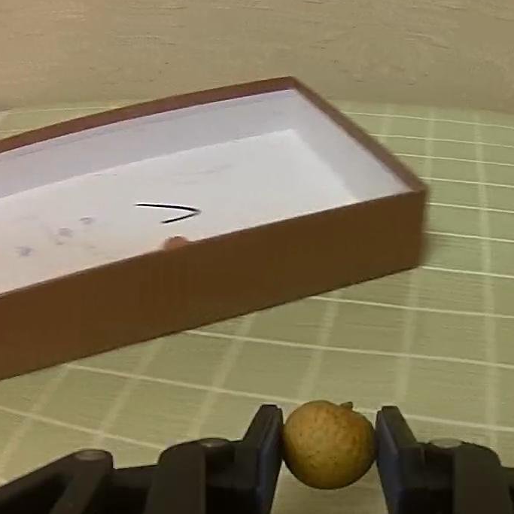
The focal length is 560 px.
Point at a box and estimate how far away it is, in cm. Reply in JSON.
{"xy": [120, 296], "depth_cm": 23.3}
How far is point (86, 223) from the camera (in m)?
0.337
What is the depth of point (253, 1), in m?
0.471
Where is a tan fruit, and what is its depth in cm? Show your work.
Pixel: (329, 454)
Edges: (326, 401), (332, 490)
Size in pixels = √((332 − 326)² + (490 − 401)²) = 89 px
True size ≈ 2.3 cm
Distance from the camera = focal length × true size ÷ size in pixels = 560 × 2.3 ÷ 89 = 14.5 cm
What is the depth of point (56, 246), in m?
0.317
